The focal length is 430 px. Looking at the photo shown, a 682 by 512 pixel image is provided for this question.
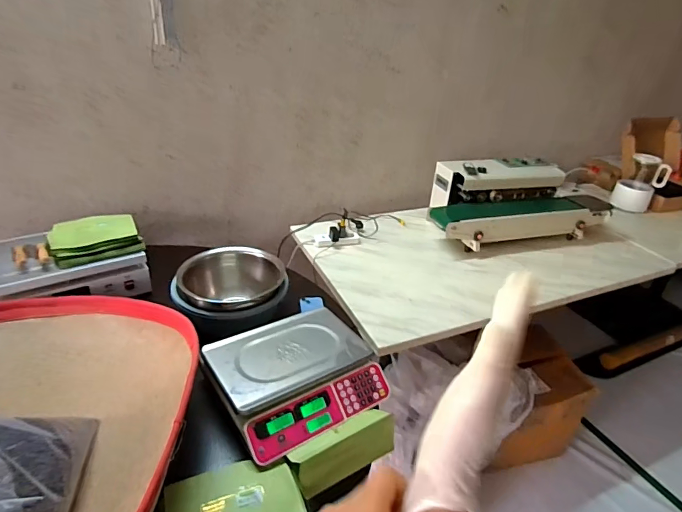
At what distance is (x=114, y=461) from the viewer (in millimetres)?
831

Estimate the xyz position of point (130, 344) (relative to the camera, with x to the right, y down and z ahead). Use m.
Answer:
(-0.496, 0.207, 1.034)

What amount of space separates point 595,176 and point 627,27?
730mm

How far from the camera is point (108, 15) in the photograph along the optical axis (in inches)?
50.94

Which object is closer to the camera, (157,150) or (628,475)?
(157,150)

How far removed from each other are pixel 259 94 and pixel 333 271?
0.693 m

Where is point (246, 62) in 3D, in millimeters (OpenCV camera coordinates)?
(-327, -669, 1507)

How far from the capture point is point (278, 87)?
5.239ft

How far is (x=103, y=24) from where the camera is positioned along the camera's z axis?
129.9 centimetres

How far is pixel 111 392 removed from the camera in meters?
0.956

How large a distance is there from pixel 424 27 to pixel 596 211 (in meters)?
1.061

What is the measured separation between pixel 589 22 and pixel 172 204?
1996 mm

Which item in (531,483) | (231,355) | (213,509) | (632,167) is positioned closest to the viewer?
(213,509)

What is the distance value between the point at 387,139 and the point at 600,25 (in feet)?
3.743

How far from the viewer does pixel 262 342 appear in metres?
1.031

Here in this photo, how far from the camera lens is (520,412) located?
56.44 inches

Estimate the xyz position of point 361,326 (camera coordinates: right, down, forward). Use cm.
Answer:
(6.1, 20.9, 129.1)

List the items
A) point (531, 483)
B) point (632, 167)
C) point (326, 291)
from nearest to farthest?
1. point (326, 291)
2. point (531, 483)
3. point (632, 167)

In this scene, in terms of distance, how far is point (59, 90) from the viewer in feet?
4.376

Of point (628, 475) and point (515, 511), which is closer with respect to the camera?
point (515, 511)

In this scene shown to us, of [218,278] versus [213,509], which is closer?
[213,509]

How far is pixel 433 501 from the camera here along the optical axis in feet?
1.087

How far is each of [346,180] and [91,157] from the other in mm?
959
